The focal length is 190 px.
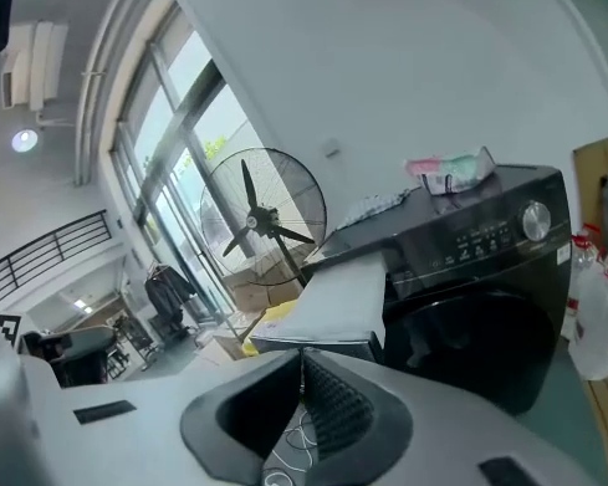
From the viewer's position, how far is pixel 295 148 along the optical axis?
1.12m

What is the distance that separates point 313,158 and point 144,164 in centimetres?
283.4

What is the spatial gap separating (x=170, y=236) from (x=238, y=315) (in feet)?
7.11

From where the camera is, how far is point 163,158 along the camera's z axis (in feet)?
6.84

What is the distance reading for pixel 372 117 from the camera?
86.7cm

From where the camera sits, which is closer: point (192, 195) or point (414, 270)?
point (414, 270)

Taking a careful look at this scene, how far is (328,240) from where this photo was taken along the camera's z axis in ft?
1.99

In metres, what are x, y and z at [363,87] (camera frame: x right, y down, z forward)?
(0.313, -0.832, 0.821)

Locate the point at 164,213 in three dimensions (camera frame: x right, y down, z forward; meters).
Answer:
(-2.206, -0.498, 2.580)

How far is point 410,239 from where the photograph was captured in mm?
308

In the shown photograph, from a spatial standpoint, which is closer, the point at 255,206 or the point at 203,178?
the point at 255,206

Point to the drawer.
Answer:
(332,302)

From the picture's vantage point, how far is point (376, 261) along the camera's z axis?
0.36 meters

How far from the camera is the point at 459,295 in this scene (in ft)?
0.90

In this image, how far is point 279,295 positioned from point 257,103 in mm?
1408

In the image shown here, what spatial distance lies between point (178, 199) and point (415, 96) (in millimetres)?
2767

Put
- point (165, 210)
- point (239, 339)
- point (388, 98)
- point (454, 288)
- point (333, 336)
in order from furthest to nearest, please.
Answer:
point (165, 210) > point (239, 339) > point (388, 98) > point (454, 288) > point (333, 336)

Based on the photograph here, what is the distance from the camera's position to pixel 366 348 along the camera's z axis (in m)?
0.18
